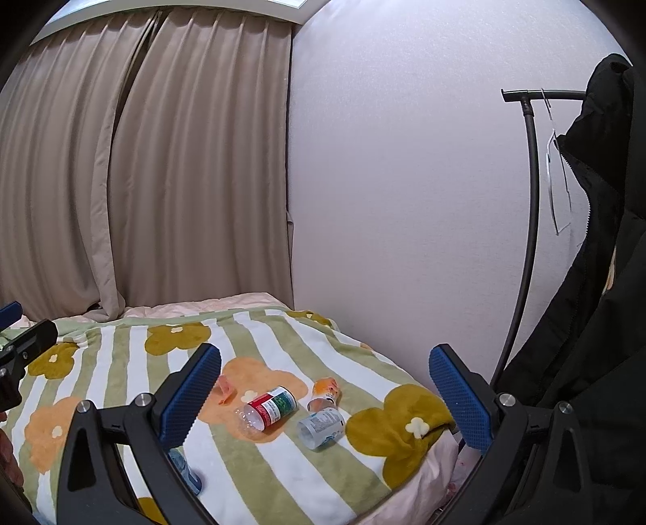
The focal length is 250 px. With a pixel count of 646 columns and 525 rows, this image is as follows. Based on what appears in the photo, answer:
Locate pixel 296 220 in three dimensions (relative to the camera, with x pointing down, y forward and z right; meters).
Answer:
(-0.288, 1.272, -0.147)

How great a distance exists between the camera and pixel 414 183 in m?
0.67

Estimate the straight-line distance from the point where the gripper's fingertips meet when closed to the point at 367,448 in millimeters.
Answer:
367

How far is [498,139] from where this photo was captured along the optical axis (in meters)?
0.42

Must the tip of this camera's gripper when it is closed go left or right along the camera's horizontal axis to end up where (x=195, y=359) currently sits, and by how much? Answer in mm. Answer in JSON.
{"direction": "left", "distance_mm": 56}

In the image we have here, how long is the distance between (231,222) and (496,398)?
1.33 metres

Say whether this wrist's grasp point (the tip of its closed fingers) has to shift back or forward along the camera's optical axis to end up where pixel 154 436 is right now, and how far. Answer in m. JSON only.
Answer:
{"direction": "back", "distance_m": 0.081}

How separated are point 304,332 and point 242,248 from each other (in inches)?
28.99

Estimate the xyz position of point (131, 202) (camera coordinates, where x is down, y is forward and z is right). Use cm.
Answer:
(-35.5, 90.4, -94.6)

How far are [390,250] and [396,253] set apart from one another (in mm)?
28

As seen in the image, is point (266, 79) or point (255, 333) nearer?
point (255, 333)

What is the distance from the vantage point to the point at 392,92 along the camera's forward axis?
647mm

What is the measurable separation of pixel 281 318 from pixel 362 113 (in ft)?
2.63

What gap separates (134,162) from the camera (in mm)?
861

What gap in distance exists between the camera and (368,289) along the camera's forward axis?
2.925 feet

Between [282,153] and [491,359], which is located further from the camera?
[282,153]

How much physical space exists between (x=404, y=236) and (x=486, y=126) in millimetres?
418

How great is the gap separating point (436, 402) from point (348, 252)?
2.152ft

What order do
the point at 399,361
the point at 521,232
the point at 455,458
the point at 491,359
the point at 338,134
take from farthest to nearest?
the point at 338,134 → the point at 399,361 → the point at 491,359 → the point at 521,232 → the point at 455,458

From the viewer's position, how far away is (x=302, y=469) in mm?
325

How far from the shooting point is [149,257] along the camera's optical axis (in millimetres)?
1013

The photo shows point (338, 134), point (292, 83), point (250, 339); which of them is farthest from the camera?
point (292, 83)

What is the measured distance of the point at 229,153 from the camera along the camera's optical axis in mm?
1129

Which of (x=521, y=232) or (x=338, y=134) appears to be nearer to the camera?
(x=521, y=232)

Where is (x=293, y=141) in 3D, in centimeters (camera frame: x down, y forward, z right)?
(-72.8, 120.2, -16.6)

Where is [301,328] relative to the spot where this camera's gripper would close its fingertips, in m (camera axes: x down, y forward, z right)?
(0.132, 0.641, -0.073)

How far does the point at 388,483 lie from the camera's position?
0.30 meters
